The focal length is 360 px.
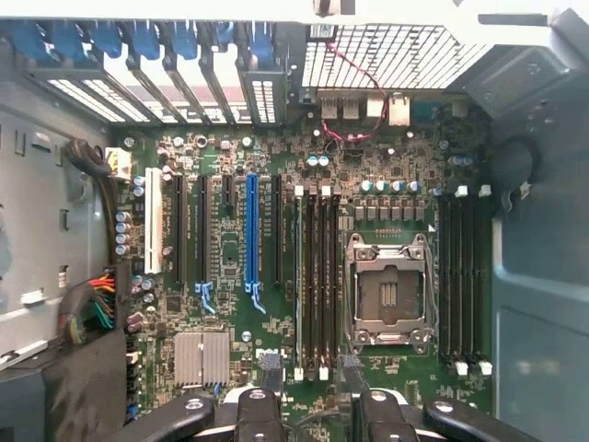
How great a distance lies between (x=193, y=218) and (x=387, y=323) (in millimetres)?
188

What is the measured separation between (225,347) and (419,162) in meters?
0.229

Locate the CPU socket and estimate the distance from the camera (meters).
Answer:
[387, 295], 0.310 meters

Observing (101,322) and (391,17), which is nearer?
(391,17)

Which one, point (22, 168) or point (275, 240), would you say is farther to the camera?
point (275, 240)

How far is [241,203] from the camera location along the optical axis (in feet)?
1.018

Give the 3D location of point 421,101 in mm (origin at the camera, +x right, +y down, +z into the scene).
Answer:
(106, -102, 298)

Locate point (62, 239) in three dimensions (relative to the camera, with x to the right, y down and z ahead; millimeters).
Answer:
(-158, 10, 245)

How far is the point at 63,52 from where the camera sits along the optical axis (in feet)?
0.635

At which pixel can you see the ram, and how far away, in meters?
[300, 276], 0.293 meters

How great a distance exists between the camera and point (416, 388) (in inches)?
12.24

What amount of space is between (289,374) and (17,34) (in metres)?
0.291

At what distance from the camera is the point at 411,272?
1.017ft

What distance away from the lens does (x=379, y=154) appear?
1.030 feet

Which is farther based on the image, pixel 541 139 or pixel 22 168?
pixel 541 139

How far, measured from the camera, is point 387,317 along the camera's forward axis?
0.309m

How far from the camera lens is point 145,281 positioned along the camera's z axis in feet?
0.982

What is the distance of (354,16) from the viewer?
16.3cm

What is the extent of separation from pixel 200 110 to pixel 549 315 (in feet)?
0.950
